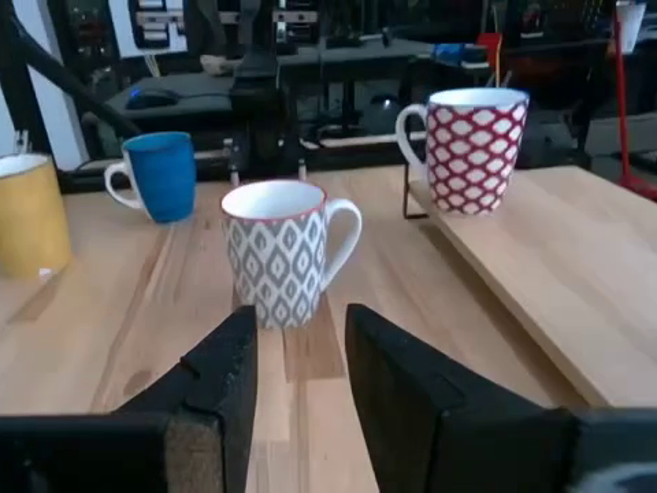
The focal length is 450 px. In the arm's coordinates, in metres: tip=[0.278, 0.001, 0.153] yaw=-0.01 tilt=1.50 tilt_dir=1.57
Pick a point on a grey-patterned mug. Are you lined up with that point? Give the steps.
Grey-patterned mug: pixel (274, 255)
Going straight down, the gripper lands: below the picture
Offset right in the picture ~ -0.009 m
Offset up in the picture ~ 0.203 m
Picture right, in the arm's axes = (cos(yaw), sin(yaw)) = (cos(-0.01), sin(-0.01)) = (1.000, -0.010)
Picture up, in the arm's axes = (-sin(yaw), cos(yaw)) = (0.010, 1.000)
Move = offset right * picture right + offset up * picture up = -0.009 * (1.000, -0.010) + 0.203 * (0.010, 1.000) = (-0.007, 0.203) m
Goal = tip + move = (0.278, 0.001) + (-0.007, 0.203) = (0.271, 0.204) m
Distance to move = sqrt((-0.007)**2 + 0.203**2) = 0.203 m
Lined up (within 0.02 m)? 0.203 >= 0.02, so no
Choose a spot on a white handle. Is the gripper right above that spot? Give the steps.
White handle: pixel (338, 204)
Going straight down, the gripper lands: below the picture
Offset right in the picture ~ 0.045 m
Offset up in the picture ~ 0.246 m
Picture right, in the arm's axes = (cos(yaw), sin(yaw)) = (cos(-0.01), sin(-0.01)) = (1.000, -0.010)
Picture up, in the arm's axes = (-sin(yaw), cos(yaw)) = (0.010, 1.000)
Move = offset right * picture right + offset up * picture up = 0.045 * (1.000, -0.010) + 0.246 * (0.010, 1.000) = (0.047, 0.246) m
Goal = tip + move = (0.278, 0.001) + (0.047, 0.246) = (0.325, 0.247) m
Distance to move = sqrt(0.047**2 + 0.246**2) = 0.250 m
Lined up (within 0.02 m)? 0.250 >= 0.02, so no
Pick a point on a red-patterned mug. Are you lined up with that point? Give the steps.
Red-patterned mug: pixel (475, 117)
Going straight down, the gripper lands: below the picture
Offset right in the picture ~ 0.168 m
Offset up in the picture ~ 0.297 m
Picture right, in the arm's axes = (cos(yaw), sin(yaw)) = (cos(-0.01), sin(-0.01)) = (1.000, -0.010)
Picture up, in the arm's axes = (-sin(yaw), cos(yaw)) = (0.010, 1.000)
Move = offset right * picture right + offset up * picture up = 0.168 * (1.000, -0.010) + 0.297 * (0.010, 1.000) = (0.171, 0.295) m
Goal = tip + move = (0.278, 0.001) + (0.171, 0.295) = (0.449, 0.296) m
Distance to move = sqrt(0.171**2 + 0.295**2) = 0.341 m
Lined up (within 0.02 m)? 0.341 >= 0.02, so no
